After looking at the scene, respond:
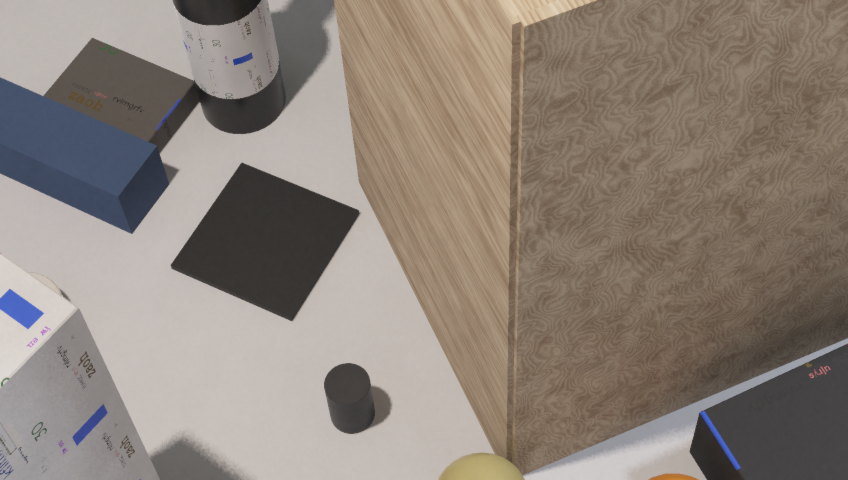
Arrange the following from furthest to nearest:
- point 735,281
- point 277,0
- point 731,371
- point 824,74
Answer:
point 277,0
point 731,371
point 735,281
point 824,74

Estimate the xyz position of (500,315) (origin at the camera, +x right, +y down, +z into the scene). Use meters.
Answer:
(0.038, 0.038, 0.749)

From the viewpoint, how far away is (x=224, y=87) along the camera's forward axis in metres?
0.999

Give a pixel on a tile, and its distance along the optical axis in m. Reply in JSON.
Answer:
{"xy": [265, 241], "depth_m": 0.989}

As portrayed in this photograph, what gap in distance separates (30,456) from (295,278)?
30.7 centimetres

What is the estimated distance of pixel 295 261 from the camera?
980mm

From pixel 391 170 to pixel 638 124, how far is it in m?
0.275

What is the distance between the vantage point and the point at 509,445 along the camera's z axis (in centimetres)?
86.1

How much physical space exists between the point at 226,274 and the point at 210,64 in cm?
13.8

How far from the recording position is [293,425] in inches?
36.28

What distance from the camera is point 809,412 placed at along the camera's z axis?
851 millimetres

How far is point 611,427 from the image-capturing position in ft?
2.936

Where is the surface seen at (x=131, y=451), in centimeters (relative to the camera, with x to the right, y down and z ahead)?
(-15.1, 10.9, 77.4)

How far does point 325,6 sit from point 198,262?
23.5 cm

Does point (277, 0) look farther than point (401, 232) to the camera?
Yes

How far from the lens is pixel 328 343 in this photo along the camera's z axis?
95.1 centimetres

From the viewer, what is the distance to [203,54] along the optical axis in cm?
97.5

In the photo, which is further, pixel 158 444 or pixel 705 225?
pixel 158 444

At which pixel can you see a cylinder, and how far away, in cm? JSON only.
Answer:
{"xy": [349, 398], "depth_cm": 88.4}
